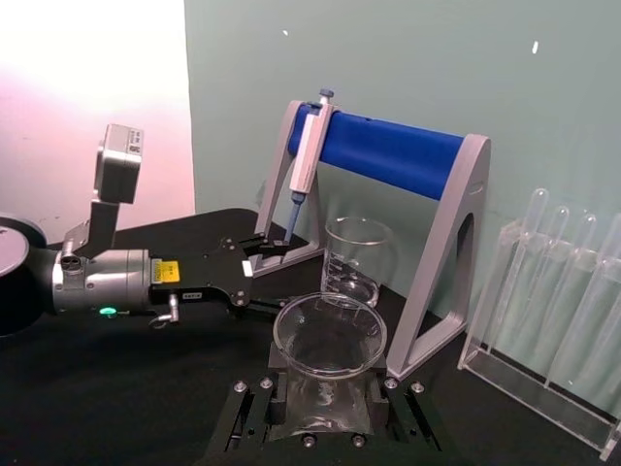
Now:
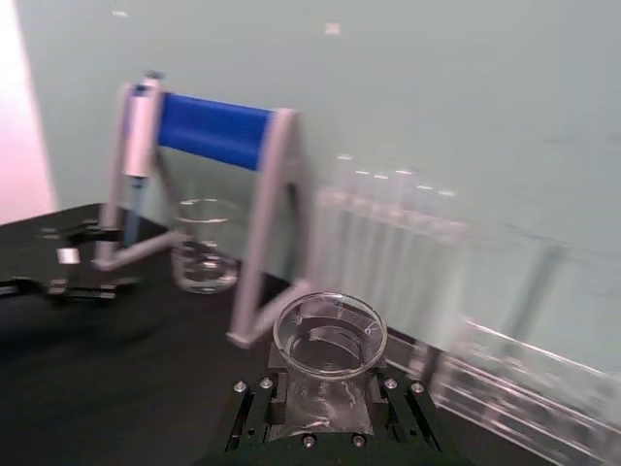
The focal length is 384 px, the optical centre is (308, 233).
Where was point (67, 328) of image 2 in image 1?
[224, 332]
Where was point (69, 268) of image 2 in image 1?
[251, 281]
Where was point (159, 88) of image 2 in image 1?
[329, 106]
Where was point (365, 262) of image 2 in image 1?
[536, 308]
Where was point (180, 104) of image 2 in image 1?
[352, 123]
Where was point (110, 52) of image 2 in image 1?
[271, 70]
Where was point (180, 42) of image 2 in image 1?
[347, 60]
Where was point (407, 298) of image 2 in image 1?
[590, 358]
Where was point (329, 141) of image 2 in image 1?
[510, 170]
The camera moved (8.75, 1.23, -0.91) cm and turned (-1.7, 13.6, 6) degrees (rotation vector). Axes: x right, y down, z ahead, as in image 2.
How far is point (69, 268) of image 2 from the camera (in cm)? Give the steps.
Match in image 1: (251, 281)
Lens distortion: small
Without the rotation = (251, 281) rotated by (1.7, -13.6, -6) degrees = (158, 283)
Parallax in x = 158 - 69 = 89 px
Pixels from centre = 158 - 308 = -150 px
Depth = (focal length * move right - pixels from centre * move ahead) / parallax = (384 * 8.75 - (-150) * (-0.91)) / 89 = (3360 - 136.5) / 89 = 3223.5 / 89 = 36.2 cm
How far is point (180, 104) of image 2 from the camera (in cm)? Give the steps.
Match in image 1: (352, 123)
Lens distortion: small
Without the rotation = (352, 123) rotated by (1.7, -13.6, -6) degrees = (248, 111)
Parallax in x = 248 - 180 = 68 px
Pixels from centre = 248 - 308 = -60 px
Depth = (focal length * move right - pixels from centre * move ahead) / parallax = (384 * 8.75 - (-60) * (-0.91)) / 68 = (3360 - 54.6) / 68 = 3305.4 / 68 = 48.6 cm
